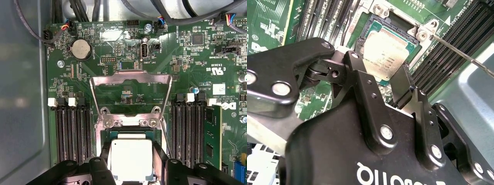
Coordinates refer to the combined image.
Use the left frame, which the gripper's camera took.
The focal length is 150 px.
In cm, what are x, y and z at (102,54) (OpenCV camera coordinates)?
(-2.2, -4.4, 16.5)

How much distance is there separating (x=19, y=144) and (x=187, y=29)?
19.5cm

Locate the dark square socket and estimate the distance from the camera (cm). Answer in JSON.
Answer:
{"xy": [130, 132], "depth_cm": 16.2}

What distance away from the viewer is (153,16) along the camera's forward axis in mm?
174

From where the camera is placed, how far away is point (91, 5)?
18.0 cm

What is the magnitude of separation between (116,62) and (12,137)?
0.115m

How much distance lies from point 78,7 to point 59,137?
5.87 inches

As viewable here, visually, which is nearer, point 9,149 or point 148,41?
point 9,149

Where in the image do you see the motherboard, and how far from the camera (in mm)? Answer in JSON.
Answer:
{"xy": [185, 57], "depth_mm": 163}

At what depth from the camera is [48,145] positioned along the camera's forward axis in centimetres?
16.9

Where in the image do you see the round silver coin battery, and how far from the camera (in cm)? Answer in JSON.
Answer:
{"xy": [80, 49], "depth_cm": 16.0}

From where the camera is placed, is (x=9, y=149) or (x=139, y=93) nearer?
(x=9, y=149)

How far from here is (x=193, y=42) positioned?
16.1cm

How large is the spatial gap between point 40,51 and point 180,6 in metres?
0.164

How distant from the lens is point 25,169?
0.135m

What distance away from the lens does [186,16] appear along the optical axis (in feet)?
0.568

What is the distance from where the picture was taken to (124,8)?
0.176 metres

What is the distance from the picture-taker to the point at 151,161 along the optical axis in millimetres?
158

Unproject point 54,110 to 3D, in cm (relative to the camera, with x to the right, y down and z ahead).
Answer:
(-7.0, 1.5, 15.6)

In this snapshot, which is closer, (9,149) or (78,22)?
(9,149)
